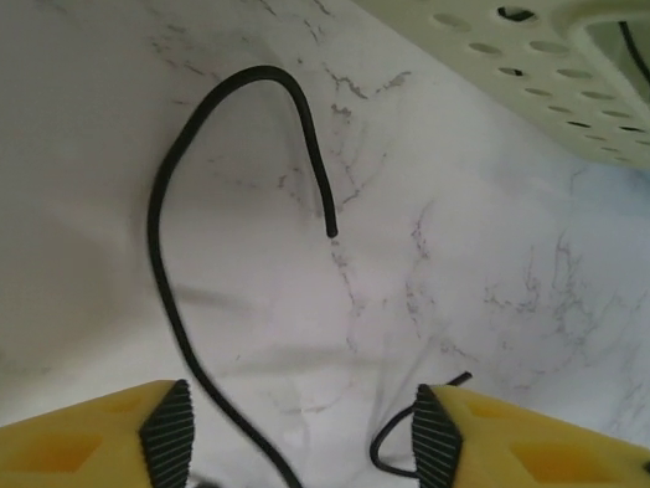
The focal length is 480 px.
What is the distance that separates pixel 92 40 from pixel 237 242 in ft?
0.167

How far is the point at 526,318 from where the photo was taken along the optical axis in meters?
0.221

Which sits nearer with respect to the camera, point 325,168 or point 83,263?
point 83,263

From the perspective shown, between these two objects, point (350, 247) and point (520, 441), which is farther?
point (350, 247)

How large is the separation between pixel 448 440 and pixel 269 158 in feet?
0.235

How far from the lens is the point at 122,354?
0.102 metres

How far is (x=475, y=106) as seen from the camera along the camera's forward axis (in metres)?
0.159

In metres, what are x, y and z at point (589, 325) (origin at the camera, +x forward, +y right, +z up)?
(0.272, 0.146, -0.045)

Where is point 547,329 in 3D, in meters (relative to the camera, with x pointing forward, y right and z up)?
(0.237, 0.107, -0.041)

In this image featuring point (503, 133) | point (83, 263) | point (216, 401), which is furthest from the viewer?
point (503, 133)

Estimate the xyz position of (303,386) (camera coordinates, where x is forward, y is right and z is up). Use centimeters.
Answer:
(14.0, -0.6, -4.2)

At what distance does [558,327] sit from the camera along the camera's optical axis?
9.65 inches

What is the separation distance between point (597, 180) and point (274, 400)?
18.7cm

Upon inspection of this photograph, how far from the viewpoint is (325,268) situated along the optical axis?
134 mm

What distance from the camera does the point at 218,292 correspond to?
0.114 meters

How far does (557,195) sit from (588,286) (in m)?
0.074

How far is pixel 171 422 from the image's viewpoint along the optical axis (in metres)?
0.080

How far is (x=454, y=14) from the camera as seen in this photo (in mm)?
104

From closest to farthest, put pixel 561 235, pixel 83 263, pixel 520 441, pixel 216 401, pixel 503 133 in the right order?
pixel 520 441 → pixel 83 263 → pixel 216 401 → pixel 503 133 → pixel 561 235

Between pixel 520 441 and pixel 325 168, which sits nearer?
pixel 520 441

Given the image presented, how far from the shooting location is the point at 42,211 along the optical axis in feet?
0.281
